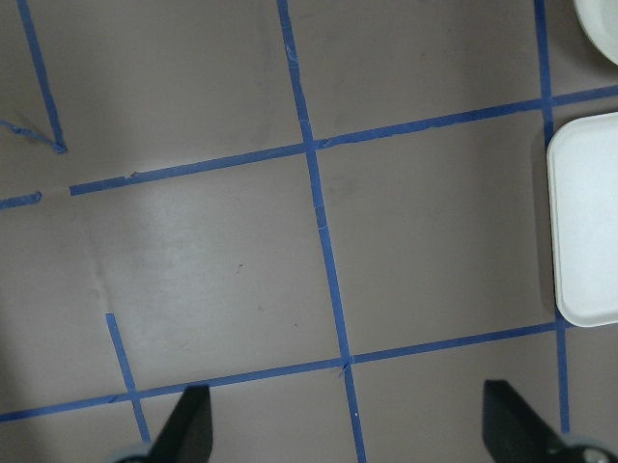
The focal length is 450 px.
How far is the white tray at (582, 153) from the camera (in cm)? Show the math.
True size ≈ 21.9 cm
Edges: (582, 119), (582, 325)
Apparent size = 325 − 119 = 206 px
Depth = focal length × true size ÷ apparent size = 450 × 21.9 ÷ 206 = 47.8 cm
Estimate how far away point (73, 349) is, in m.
0.499
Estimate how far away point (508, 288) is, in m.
0.483
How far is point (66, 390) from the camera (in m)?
0.510
